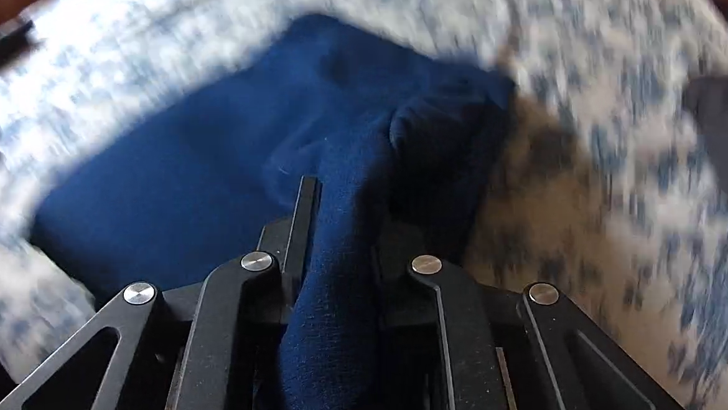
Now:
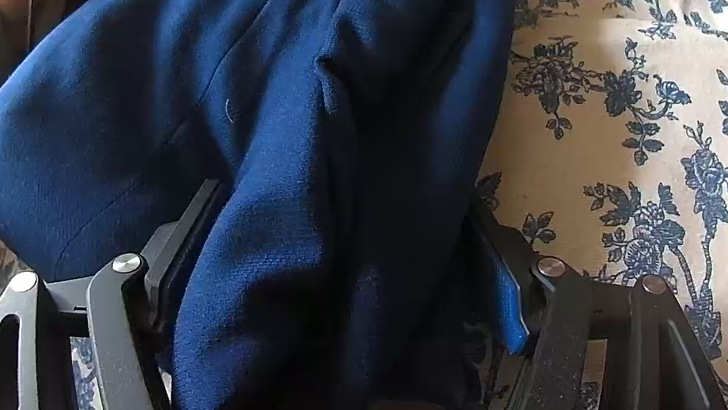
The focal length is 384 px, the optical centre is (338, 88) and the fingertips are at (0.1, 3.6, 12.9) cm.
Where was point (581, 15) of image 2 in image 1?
[545, 193]
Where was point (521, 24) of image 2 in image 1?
[495, 199]
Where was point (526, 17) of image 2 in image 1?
[501, 193]
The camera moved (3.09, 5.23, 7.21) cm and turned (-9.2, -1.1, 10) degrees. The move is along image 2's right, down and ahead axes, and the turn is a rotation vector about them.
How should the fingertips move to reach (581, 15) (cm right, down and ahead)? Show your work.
In image 1: (545, 193)
Lens distortion: too large to triangulate
Depth ≈ 18.6 cm
Right of the camera ≈ 14.0 cm
Down from the camera ≈ -4.2 cm
From the fingertips = (right, down, depth) − fingertips = (14.0, -4.2, 18.6) − (0.1, 3.6, 12.9) = (13.9, -7.8, 5.7) cm
Between the fingers? no
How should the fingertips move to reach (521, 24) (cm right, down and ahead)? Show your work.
In image 1: (495, 199)
Lens distortion: too large to triangulate
Depth ≈ 18.9 cm
Right of the camera ≈ 9.9 cm
Down from the camera ≈ -3.5 cm
From the fingertips = (right, down, depth) − fingertips = (9.9, -3.5, 18.9) − (0.1, 3.6, 12.9) = (9.8, -7.1, 6.0) cm
Between the fingers? no
